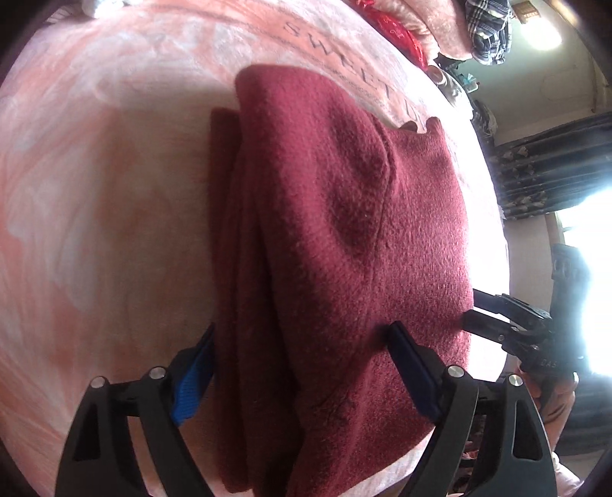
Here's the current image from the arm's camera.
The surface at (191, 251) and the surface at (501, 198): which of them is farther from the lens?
The surface at (501, 198)
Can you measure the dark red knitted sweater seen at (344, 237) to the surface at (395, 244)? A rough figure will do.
3 centimetres
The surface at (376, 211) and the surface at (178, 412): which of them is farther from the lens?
The surface at (376, 211)
